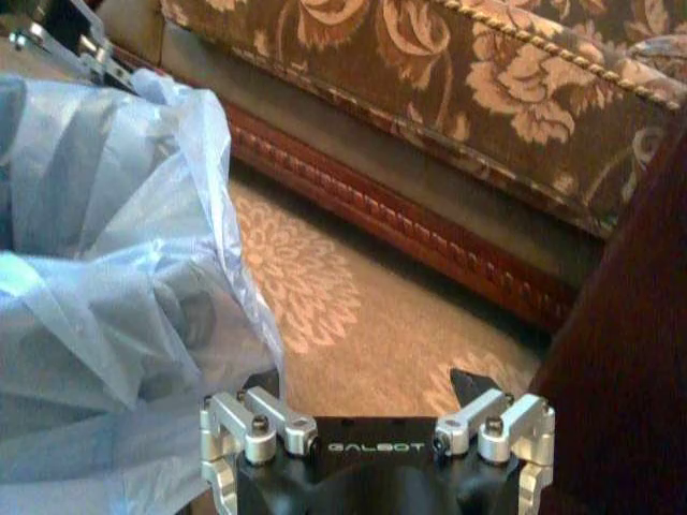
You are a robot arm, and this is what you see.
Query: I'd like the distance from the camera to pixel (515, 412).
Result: 0.138 meters
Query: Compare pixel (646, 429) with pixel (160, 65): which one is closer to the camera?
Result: pixel (646, 429)
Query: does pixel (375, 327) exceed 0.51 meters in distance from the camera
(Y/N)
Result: Y
